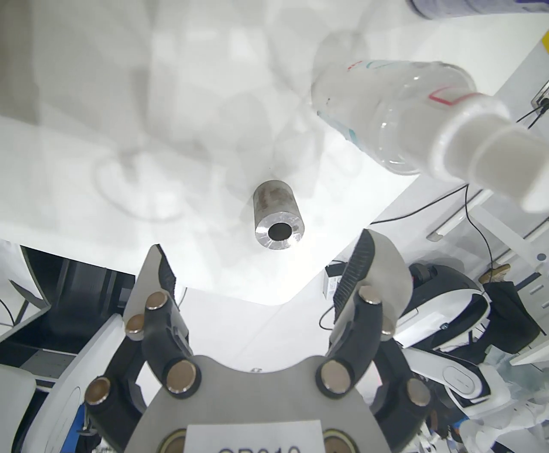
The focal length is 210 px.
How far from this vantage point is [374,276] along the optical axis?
0.084 meters

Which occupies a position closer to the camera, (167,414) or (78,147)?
(167,414)

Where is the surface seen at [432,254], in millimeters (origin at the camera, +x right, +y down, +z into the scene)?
(933, 158, 1163)

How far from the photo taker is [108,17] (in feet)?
0.352

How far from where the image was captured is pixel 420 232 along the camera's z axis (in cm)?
103.7

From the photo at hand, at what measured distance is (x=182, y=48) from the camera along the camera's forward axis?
12.2cm

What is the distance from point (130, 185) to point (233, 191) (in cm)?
9.0

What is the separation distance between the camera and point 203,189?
188 millimetres

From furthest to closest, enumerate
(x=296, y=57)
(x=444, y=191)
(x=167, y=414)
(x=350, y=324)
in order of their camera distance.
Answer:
(x=444, y=191) > (x=296, y=57) > (x=350, y=324) > (x=167, y=414)

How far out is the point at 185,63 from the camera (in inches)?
5.02

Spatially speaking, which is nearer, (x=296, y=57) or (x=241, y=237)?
(x=296, y=57)

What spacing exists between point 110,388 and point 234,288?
0.727 ft

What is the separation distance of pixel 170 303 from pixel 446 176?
110 millimetres

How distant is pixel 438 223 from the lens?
100.9 centimetres

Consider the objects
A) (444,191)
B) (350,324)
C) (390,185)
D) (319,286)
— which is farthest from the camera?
(319,286)

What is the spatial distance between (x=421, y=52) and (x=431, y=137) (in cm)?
12.9

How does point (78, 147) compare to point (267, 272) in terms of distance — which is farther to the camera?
point (267, 272)

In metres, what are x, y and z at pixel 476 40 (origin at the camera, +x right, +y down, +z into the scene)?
(0.147, -0.133, 0.124)

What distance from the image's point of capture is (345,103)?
0.102 metres

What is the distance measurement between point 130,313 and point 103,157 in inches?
5.71

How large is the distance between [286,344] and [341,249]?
1762mm

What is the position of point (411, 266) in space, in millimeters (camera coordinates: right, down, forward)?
(824, 231, 1188)

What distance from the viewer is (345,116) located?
103mm
